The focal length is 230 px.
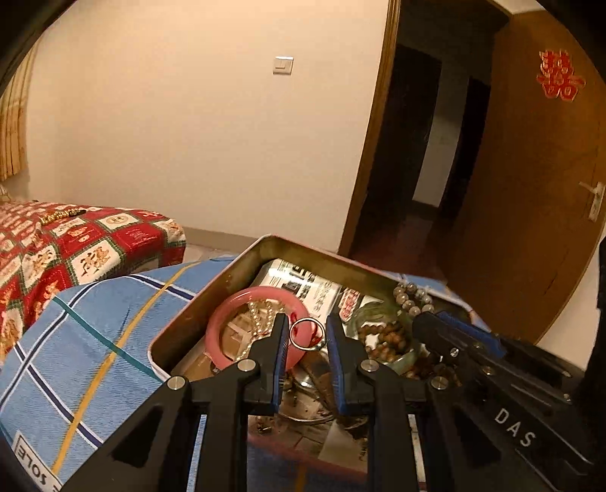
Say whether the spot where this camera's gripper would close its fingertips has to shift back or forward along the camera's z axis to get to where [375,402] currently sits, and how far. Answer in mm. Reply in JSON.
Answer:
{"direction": "back", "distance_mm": 71}

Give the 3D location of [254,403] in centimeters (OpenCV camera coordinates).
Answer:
(-1.7, 4.7, 6.5)

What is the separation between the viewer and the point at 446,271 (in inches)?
56.14

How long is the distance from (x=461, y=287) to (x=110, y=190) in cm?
243.5

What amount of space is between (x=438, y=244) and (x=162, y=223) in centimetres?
223.6

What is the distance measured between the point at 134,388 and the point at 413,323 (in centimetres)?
20.0

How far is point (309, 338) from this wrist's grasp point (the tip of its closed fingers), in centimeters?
2.8

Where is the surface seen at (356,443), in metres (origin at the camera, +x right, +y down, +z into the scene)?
(0.034, 0.120, 0.115)

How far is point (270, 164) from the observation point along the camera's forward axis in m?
1.092

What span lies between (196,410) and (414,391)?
7.6 cm

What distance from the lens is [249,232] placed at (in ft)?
4.301

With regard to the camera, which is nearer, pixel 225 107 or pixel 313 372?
pixel 313 372

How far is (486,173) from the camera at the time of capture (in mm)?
1035

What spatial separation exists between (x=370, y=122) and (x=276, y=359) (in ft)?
3.766

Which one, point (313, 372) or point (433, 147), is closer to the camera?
point (313, 372)

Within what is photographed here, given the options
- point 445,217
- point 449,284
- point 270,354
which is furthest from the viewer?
point 445,217

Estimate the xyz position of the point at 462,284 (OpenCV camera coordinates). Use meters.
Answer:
(0.982, 0.146, 1.214)

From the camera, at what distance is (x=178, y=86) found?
83.1cm

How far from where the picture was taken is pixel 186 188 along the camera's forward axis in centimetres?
116.3

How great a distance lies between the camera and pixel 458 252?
1.311 metres

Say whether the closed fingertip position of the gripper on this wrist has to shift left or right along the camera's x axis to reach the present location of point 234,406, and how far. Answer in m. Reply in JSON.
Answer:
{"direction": "left", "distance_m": 0.021}

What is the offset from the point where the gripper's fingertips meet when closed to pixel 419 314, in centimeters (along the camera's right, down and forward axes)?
(7.3, -0.1, 0.2)

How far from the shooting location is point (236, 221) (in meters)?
1.274

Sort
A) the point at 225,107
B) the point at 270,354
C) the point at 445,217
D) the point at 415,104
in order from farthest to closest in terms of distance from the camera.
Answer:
the point at 445,217, the point at 415,104, the point at 225,107, the point at 270,354

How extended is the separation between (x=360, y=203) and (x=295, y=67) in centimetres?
78.0

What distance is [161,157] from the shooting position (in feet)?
3.458

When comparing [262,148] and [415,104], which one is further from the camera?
[415,104]
